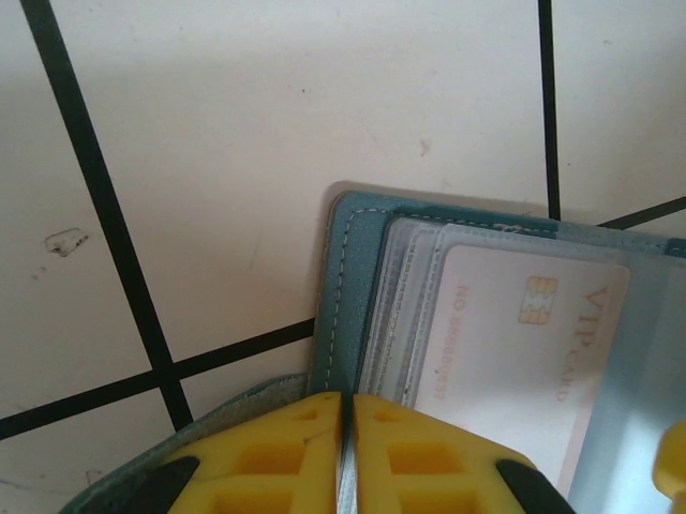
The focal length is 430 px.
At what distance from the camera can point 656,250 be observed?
0.391 ft

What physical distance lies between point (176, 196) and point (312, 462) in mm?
51

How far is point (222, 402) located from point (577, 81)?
0.112 metres

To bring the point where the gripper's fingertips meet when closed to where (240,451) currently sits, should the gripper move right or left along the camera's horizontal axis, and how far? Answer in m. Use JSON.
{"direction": "left", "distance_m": 0.017}

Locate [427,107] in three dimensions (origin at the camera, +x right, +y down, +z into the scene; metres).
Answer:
(0.019, -0.033, 0.091)

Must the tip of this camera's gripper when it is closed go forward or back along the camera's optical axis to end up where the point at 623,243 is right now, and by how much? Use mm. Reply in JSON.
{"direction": "forward", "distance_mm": 21}

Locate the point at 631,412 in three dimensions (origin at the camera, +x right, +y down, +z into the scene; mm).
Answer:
(84, 44, 121)

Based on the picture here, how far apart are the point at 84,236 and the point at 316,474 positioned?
5.6cm

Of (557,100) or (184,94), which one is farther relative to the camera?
(557,100)

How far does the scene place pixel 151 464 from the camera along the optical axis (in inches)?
3.23

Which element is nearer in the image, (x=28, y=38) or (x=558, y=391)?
(x=28, y=38)

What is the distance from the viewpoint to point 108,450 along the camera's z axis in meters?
0.083

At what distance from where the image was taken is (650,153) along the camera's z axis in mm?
117

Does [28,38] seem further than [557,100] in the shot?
No

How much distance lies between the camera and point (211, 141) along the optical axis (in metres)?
0.078

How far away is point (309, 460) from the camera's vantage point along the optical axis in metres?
0.063

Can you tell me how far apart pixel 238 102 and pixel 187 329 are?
45 millimetres

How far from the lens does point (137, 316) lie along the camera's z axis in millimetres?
80

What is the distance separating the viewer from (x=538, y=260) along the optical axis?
0.097 metres

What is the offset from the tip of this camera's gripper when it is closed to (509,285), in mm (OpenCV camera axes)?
(37, -28, 2)

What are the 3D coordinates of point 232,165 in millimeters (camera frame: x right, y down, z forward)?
(-21, -18, 80)

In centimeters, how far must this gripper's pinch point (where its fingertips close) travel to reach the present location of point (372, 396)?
1.1

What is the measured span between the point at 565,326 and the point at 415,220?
1.90 inches

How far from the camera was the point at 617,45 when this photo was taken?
105 millimetres

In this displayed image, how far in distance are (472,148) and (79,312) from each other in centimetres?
8.7
